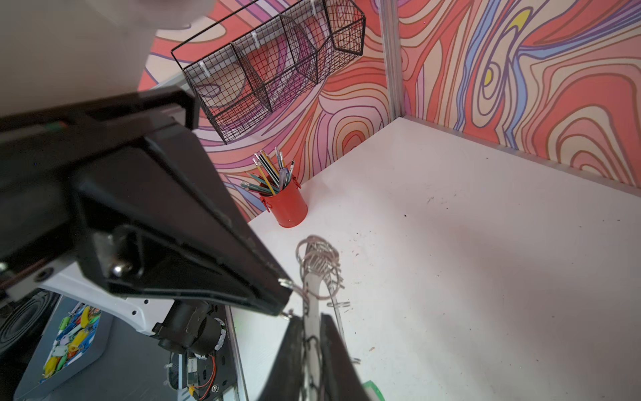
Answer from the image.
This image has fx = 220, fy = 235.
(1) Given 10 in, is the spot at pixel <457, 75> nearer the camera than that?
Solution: Nope
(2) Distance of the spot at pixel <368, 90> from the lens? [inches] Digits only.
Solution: 28.3
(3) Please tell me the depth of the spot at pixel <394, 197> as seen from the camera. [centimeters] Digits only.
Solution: 54.6
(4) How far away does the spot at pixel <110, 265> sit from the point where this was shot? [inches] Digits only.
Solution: 3.5
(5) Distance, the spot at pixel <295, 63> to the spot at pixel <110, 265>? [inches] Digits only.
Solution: 23.7
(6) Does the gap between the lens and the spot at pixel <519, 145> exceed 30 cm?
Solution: Yep
